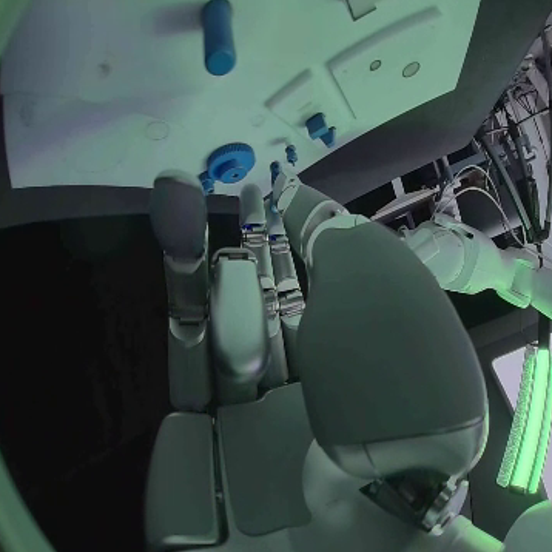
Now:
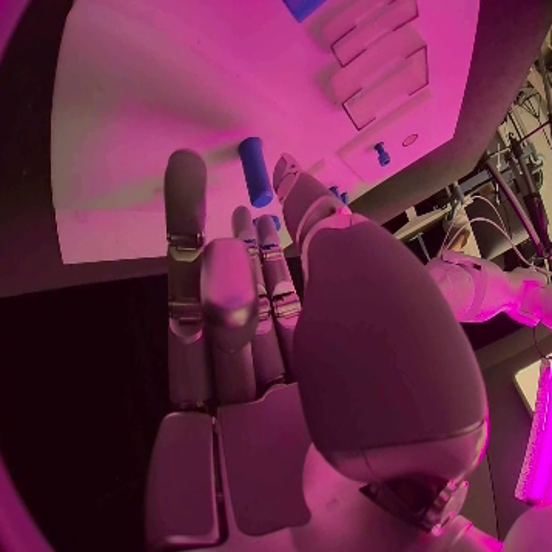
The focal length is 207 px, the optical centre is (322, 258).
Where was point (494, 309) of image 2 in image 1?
[483, 283]
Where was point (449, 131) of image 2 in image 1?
[452, 80]
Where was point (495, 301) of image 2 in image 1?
[485, 275]
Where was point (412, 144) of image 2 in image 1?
[412, 77]
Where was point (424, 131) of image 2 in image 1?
[427, 65]
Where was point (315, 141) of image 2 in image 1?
[301, 37]
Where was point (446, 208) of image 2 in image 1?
[434, 189]
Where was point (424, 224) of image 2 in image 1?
[411, 202]
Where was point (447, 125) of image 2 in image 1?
[451, 70]
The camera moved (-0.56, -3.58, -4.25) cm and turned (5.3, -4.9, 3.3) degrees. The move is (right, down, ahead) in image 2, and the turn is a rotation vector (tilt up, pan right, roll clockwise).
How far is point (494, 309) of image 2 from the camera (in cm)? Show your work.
Match in image 1: (483, 283)
Lens distortion: too large to triangulate
Depth ≈ 34.7 cm
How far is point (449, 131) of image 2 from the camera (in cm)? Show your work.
Match in image 1: (452, 80)
Lens distortion: too large to triangulate
Depth ≈ 26.0 cm
